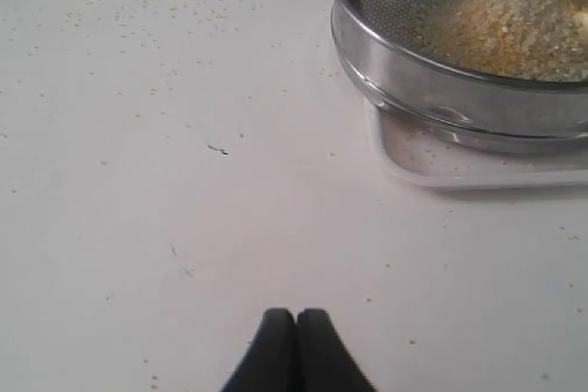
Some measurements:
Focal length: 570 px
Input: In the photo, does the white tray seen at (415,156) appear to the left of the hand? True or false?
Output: False.
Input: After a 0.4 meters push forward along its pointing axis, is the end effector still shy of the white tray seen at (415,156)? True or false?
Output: False.
